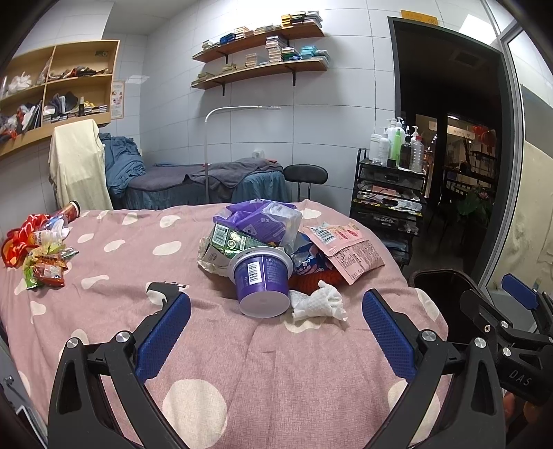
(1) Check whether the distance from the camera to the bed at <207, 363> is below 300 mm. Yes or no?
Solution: yes
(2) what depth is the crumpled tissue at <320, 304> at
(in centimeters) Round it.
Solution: 23 cm
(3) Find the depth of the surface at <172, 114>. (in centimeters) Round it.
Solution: 195 cm
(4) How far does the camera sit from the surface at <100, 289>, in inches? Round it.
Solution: 10 in
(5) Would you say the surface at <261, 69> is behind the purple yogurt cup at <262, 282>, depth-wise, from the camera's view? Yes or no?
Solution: yes
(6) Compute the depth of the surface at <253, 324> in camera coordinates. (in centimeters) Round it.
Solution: 23 cm
